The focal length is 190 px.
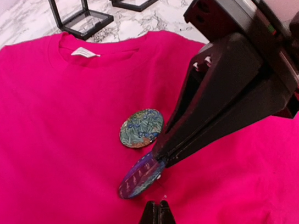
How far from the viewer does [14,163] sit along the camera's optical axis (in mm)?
162

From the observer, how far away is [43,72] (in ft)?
0.755

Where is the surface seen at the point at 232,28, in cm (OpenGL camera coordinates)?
(4.1, 4.1, -8.0)

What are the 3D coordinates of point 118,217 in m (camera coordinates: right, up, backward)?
(-0.027, -0.087, -0.138)

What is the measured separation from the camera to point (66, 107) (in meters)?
0.198

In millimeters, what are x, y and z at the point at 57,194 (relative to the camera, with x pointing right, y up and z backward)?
(-86, -76, -148)

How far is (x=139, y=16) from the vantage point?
29.7 cm

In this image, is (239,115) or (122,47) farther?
(122,47)

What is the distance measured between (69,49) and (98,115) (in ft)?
0.433

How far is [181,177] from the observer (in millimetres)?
148

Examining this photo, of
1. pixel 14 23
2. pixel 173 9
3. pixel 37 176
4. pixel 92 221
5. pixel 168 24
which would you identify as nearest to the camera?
pixel 92 221

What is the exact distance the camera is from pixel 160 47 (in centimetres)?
24.2

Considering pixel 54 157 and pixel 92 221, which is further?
pixel 54 157

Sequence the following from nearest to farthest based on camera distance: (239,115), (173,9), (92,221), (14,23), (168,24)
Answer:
(239,115) < (92,221) < (168,24) < (173,9) < (14,23)

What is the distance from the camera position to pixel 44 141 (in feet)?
0.578

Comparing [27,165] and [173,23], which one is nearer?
[27,165]

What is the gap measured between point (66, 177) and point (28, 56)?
0.216m

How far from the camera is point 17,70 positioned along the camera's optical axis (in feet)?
0.783

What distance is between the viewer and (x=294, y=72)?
0.082 m

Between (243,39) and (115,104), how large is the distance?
14.7 cm

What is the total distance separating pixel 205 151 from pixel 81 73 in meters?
0.171

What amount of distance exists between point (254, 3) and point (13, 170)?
246mm

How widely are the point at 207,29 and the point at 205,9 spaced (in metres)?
0.017
